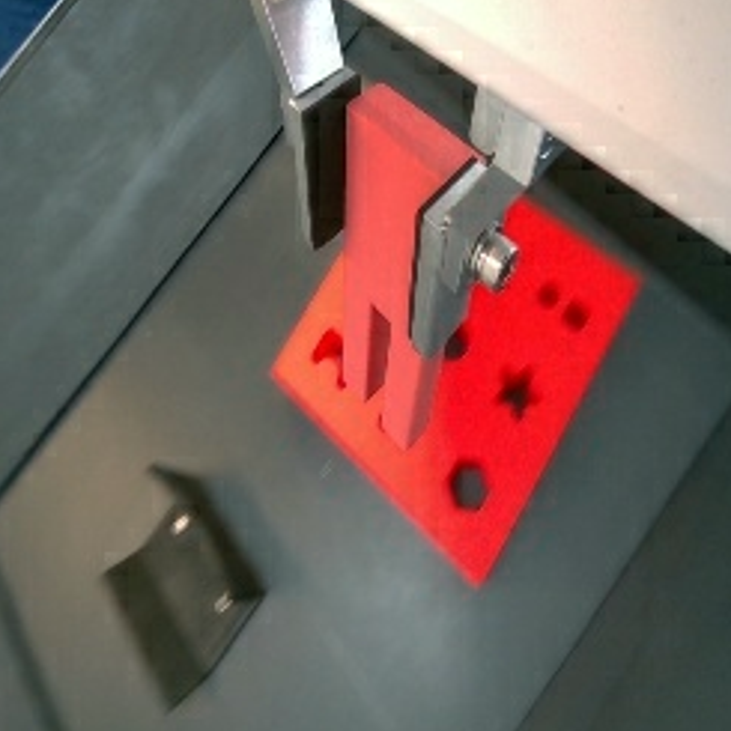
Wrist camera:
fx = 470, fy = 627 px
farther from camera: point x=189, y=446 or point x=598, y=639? point x=189, y=446
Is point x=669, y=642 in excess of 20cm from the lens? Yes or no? yes
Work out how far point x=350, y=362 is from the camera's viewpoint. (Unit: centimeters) 19.0cm
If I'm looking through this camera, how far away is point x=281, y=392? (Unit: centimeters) 48.3cm
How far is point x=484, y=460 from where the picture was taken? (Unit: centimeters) 37.7cm
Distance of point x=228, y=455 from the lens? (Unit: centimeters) 48.0cm
